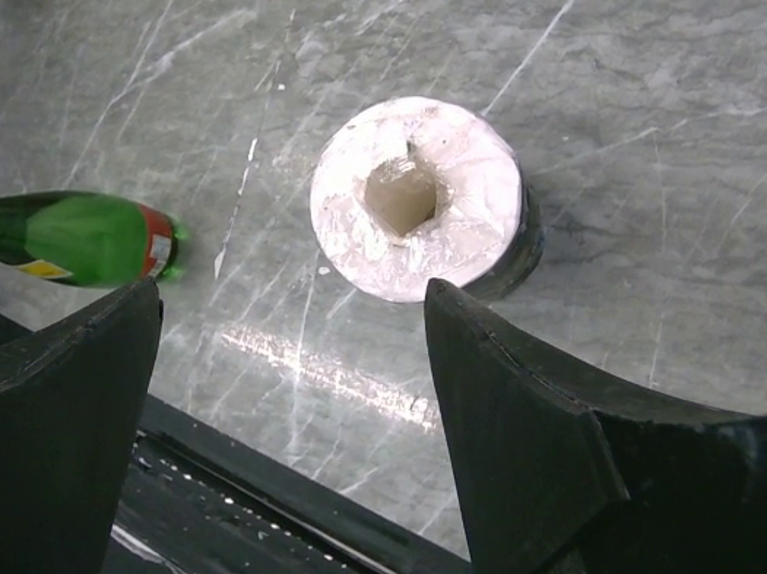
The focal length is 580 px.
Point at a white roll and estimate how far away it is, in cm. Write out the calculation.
Position in the image: (418, 184)
Opposite edges: (315, 228), (517, 165)
Size in the image = √((517 - 315)² + (228 - 165)²) = 212 px
Real size ≈ 9.7 cm
Distance = focal length · real size / size in the image = 580 · 9.7 / 212 = 26.5 cm
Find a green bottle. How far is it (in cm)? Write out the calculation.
Position in the image: (73, 238)
Opposite edges: (36, 193), (36, 275)
Size in the image = 275 - 193 = 82 px
Real size ≈ 5.2 cm
Distance = focal length · real size / size in the image = 580 · 5.2 / 82 = 36.8 cm
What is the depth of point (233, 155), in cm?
44.2
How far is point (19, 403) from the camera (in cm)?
7.9
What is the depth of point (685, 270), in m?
0.299
